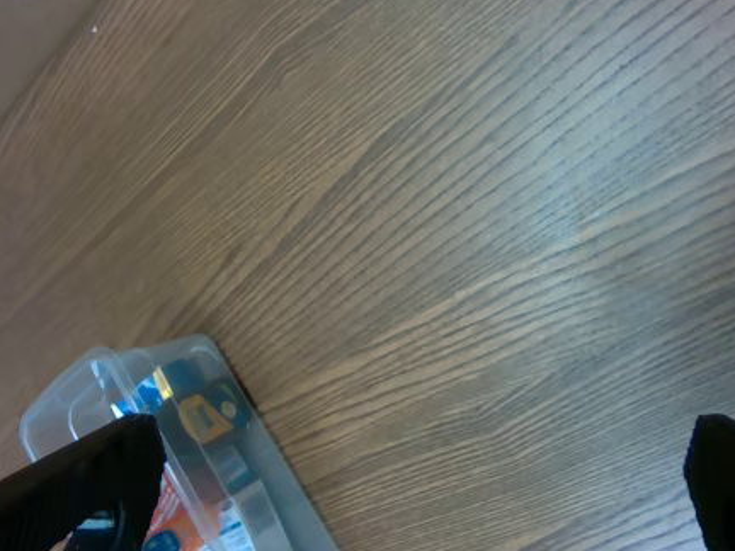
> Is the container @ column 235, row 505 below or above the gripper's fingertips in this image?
Below
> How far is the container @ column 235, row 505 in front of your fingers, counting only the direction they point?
20.6 cm
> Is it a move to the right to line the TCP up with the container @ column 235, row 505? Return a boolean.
False
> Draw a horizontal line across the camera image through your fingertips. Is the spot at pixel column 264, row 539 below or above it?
Below
